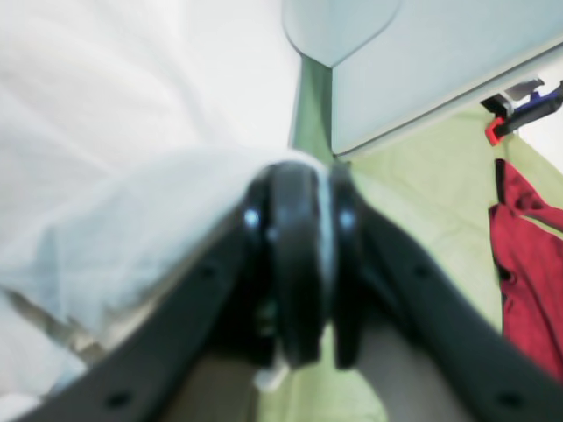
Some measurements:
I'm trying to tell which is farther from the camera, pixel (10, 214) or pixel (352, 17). Pixel (352, 17).
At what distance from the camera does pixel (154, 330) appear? Roughly 0.072 m.
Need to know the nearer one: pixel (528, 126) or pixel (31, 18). Pixel (31, 18).
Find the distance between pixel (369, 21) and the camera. Roughly 0.458 m.
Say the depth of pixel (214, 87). Roughly 0.404 m.
